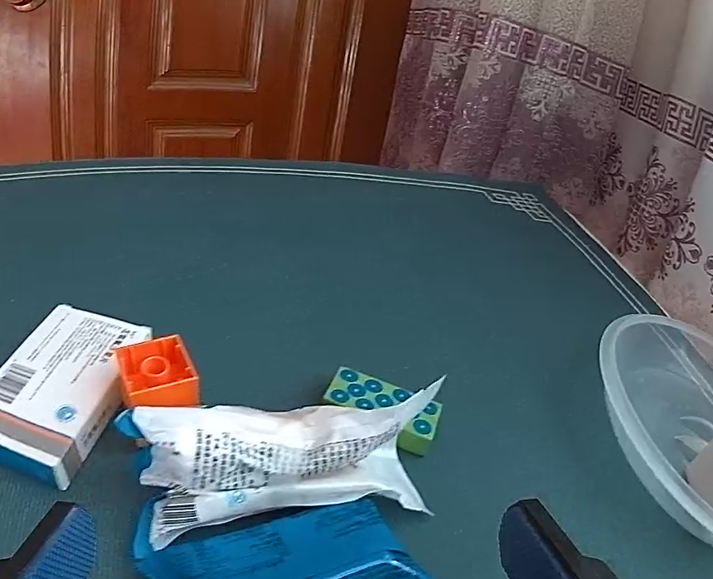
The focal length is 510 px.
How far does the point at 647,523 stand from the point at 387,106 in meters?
0.843

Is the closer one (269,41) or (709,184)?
(709,184)

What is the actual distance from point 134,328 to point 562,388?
27.6 centimetres

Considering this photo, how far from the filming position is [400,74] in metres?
0.822

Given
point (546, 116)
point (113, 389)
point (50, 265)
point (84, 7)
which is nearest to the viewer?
point (113, 389)

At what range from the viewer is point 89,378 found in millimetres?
222

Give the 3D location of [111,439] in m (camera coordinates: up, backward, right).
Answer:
(-0.071, -0.220, -0.119)

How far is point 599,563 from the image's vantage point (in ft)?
0.259

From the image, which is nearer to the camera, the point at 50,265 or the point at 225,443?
the point at 225,443

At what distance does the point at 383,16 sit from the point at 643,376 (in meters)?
0.753

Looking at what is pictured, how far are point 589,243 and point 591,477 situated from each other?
14.28 inches

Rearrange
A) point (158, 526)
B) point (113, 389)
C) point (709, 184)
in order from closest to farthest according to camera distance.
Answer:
point (158, 526)
point (113, 389)
point (709, 184)

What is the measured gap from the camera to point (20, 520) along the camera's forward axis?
17.0cm

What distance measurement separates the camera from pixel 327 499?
19.8 cm

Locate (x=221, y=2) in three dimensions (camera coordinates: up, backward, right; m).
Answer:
(0.491, -0.739, -0.208)

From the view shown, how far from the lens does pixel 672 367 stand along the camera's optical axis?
37.4 cm

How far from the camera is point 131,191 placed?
434 mm

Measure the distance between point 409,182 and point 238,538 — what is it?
46.2 centimetres

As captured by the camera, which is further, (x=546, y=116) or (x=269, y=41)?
(x=269, y=41)

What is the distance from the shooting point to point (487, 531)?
22.2 cm

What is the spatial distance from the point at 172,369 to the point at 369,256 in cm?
22.1

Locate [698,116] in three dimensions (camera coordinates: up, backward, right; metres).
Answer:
(0.208, -0.461, 0.389)

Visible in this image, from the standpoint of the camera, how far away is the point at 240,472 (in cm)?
18.2
